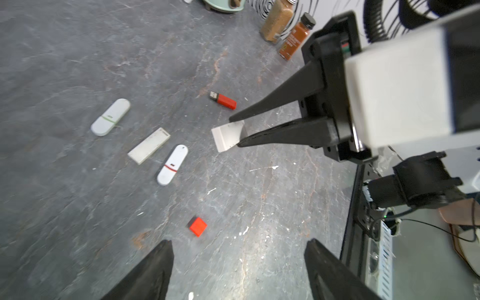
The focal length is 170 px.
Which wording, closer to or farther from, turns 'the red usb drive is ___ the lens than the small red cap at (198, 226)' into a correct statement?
farther from
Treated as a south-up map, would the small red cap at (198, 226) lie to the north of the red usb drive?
yes
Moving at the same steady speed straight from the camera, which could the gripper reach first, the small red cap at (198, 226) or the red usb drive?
the small red cap
